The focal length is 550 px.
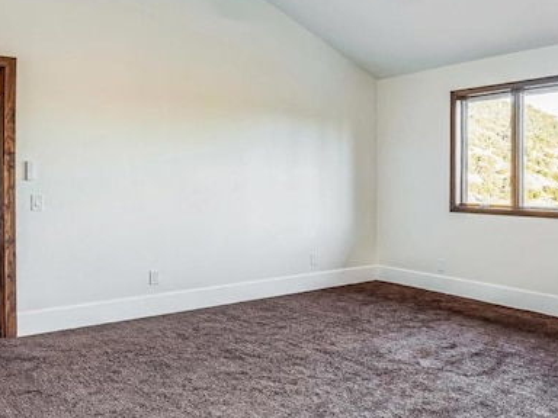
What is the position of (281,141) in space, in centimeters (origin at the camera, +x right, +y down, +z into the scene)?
(2, -70, 568)

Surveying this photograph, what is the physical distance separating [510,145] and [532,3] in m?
1.44

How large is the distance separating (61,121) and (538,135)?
4199 millimetres

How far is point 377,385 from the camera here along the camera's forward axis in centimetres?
323

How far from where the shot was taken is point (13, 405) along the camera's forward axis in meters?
2.91

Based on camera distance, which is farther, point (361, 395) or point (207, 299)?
point (207, 299)

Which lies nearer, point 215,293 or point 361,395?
point 361,395

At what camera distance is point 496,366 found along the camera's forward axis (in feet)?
11.8

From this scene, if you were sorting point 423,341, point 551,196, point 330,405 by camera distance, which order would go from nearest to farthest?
point 330,405
point 423,341
point 551,196

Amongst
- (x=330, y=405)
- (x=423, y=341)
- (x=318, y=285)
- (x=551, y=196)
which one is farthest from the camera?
(x=318, y=285)

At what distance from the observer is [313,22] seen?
5634mm

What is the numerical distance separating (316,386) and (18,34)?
11.1 feet

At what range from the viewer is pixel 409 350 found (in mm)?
3892

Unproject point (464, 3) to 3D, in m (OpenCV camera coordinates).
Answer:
(1.55, -1.73, 4.57)

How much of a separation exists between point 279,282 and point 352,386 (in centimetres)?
253

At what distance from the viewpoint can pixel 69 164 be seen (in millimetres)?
4381

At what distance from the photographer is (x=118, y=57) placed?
15.1 feet

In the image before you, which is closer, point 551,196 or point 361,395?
point 361,395

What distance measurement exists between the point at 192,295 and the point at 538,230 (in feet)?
10.6

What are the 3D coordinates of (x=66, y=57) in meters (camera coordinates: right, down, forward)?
(-1.70, -1.21, 4.34)

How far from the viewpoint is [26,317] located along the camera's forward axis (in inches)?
166

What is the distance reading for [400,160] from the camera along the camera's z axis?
625 centimetres

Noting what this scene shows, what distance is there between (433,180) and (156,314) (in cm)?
319
